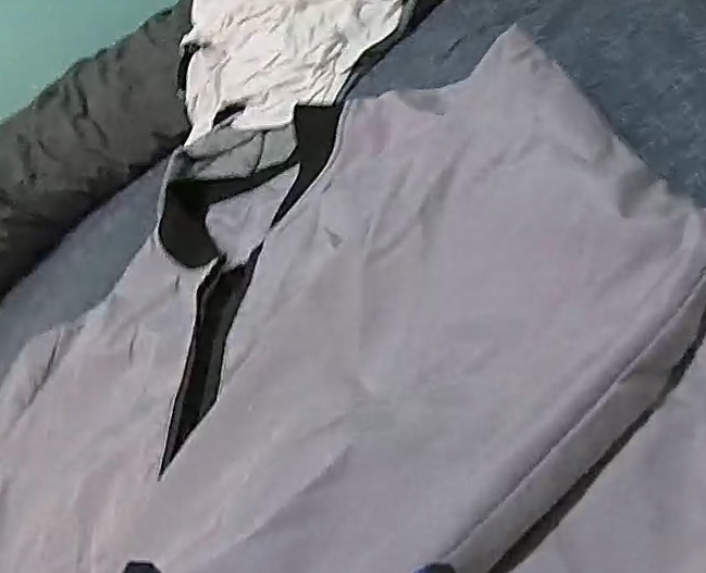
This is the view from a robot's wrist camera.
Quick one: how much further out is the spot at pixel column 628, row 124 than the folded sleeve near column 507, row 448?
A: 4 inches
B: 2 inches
A
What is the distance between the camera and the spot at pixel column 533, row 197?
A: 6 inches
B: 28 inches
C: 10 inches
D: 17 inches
C
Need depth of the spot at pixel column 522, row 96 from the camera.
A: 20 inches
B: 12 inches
B
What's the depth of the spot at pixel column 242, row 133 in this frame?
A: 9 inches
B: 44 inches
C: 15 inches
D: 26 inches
D
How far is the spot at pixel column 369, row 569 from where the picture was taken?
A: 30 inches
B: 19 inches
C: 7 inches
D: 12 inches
C
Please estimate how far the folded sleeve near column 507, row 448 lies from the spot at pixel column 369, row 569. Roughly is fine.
2 inches
